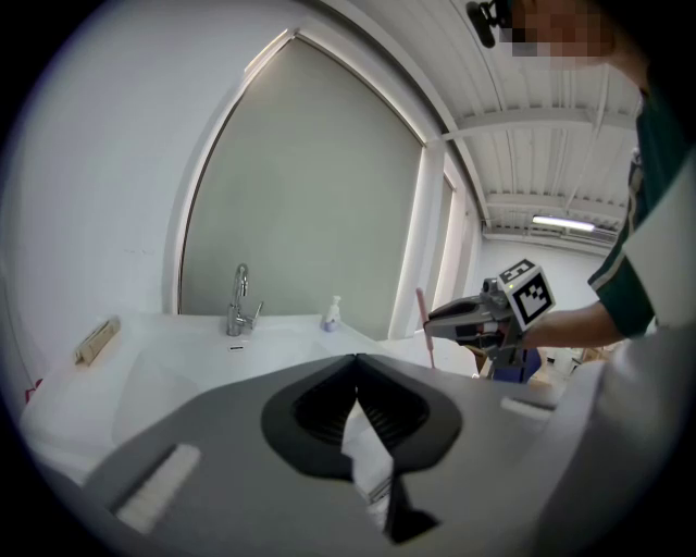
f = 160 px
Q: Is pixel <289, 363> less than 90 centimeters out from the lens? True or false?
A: True.
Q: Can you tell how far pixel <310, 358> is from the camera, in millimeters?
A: ~596 millimeters.
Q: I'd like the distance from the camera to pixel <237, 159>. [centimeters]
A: ~51.7 centimeters.
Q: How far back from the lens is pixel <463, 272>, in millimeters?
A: ~2486 millimeters.
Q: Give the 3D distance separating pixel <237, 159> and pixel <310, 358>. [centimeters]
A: ~87.3 centimeters.
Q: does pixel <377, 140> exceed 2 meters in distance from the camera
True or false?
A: False.
